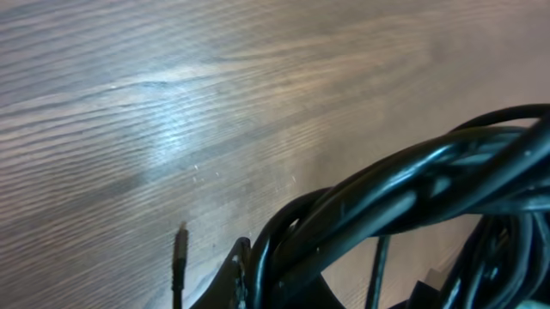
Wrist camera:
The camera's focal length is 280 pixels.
- the spot at 17,33 depth value: 18.6 cm
- camera depth of the spot at 56,33: 19.6 cm
- estimated depth of the spot at 79,213: 19.9 cm
- sensor-to-spot at 246,63 distance: 26.2 cm
- more distant: the spot at 499,23 or the spot at 232,212: The spot at 499,23
- the spot at 366,281 z-depth: 32.4 cm
